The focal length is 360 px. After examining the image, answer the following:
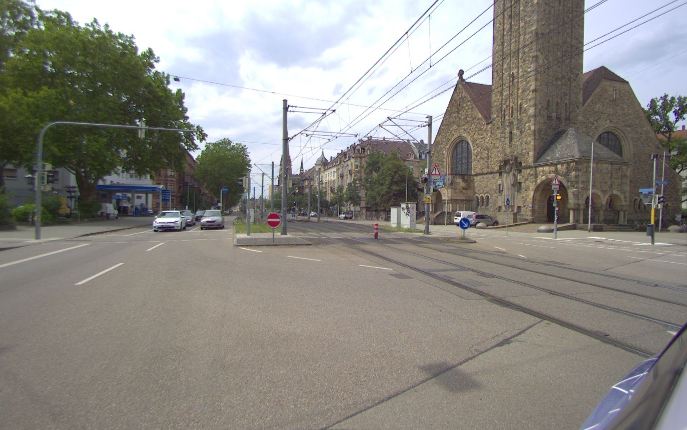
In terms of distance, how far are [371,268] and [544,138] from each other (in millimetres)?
39044

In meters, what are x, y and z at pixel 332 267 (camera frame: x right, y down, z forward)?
(-0.16, 1.40, 9.21)

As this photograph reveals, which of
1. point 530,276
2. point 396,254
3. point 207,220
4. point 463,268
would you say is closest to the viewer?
point 530,276

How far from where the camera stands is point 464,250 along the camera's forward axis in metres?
13.5

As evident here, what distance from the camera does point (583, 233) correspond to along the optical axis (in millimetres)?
29202

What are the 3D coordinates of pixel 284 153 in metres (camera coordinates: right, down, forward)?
(-3.10, -3.14, 20.14)

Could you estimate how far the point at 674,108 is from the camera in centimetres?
6296

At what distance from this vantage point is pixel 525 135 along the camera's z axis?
135ft

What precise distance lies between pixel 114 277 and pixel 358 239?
11559 millimetres

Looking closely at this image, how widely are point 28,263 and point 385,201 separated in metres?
54.5

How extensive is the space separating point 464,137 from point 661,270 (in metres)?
45.6

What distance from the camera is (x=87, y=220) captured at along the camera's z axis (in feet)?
110

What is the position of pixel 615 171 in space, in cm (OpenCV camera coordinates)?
(2765, -383, 3554)

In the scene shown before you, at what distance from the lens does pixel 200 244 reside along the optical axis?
595 inches

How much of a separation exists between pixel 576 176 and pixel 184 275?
125 ft

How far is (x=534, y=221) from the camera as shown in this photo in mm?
39322

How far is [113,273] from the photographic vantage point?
8.61 metres

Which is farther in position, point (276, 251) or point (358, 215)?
point (358, 215)

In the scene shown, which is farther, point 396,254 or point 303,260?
point 396,254

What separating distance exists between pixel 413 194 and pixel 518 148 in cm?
3686

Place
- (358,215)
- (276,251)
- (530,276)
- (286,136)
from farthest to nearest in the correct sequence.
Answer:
(358,215) → (286,136) → (276,251) → (530,276)

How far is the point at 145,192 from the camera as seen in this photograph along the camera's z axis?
6874 centimetres

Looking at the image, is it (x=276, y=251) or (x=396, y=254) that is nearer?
(x=396, y=254)
